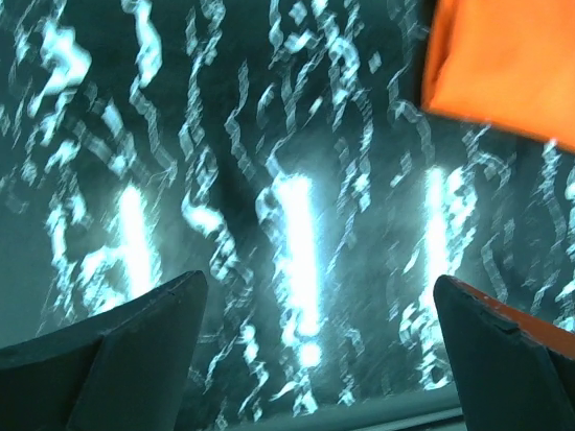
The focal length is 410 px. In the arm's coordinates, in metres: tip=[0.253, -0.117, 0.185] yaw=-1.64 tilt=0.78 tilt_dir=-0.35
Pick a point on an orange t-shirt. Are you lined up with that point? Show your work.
Orange t-shirt: pixel (544, 63)
Spot straight below the gripper: (263, 229)
Gap right in the picture ≈ 0.231 m
Gap up in the picture ≈ 0.137 m
Picture right, in the arm's axes = (cos(yaw), sin(yaw)) = (cos(-1.64), sin(-1.64)) = (-0.069, -0.998)
Picture up, in the arm's axes = (-sin(yaw), cos(yaw)) = (0.998, -0.069)
Move = gap right × picture right + gap up × picture up = 0.231 × (-0.069, -0.998) + 0.137 × (0.998, -0.069) = (0.121, -0.240) m
New position = tip + move = (0.253, -0.117) + (0.121, -0.240) = (0.374, -0.357) m
Length of the move = √(0.121² + (-0.240)²) = 0.269 m
Lined up (within 0.02 m)? 0.269 ≥ 0.02, so no
